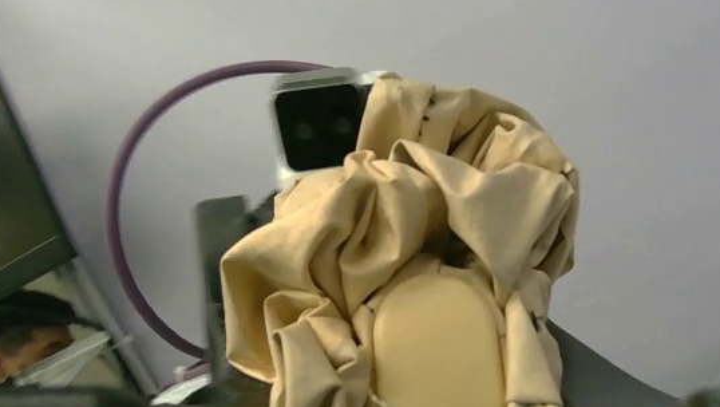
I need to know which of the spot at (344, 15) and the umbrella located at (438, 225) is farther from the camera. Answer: the spot at (344, 15)
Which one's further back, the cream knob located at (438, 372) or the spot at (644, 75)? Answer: the spot at (644, 75)
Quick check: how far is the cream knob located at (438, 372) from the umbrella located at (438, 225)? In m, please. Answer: 0.025 meters
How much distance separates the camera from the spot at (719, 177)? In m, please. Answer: 0.693 meters
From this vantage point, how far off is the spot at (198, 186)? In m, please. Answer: 0.719 meters
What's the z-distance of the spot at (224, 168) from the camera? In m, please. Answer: 0.717 meters
